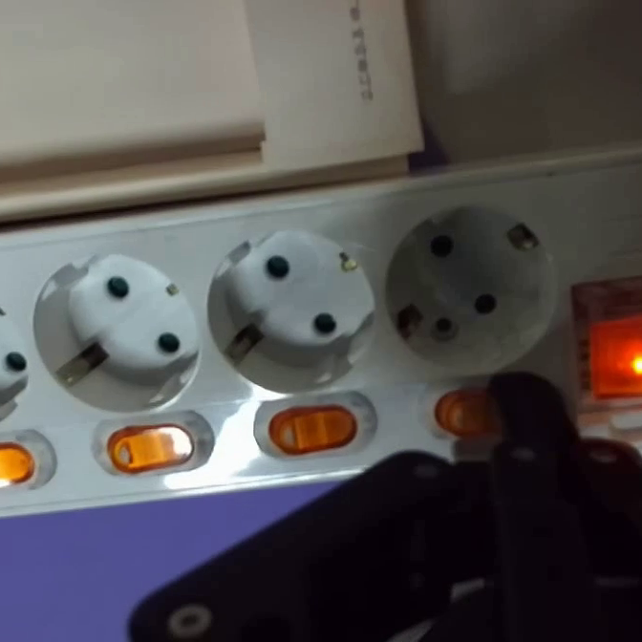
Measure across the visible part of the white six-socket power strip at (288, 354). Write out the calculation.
Actual span ≈ 7.4 cm
Edge pixels: (273, 197), (300, 480)
Span in the image = √((300 − 273)² + (480 − 197)²) = 284 px
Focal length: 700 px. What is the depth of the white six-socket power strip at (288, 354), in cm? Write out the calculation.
Depth = focal length × actual span ÷ span in the image = 700 × 7.4 ÷ 284 = 18.2 cm
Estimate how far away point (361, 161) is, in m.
0.173
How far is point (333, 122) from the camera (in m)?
0.170
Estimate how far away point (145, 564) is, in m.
0.244
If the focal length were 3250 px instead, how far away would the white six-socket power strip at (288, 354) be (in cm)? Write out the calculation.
Depth = focal length × actual span ÷ span in the image = 3250 × 7.4 ÷ 284 = 84.7 cm
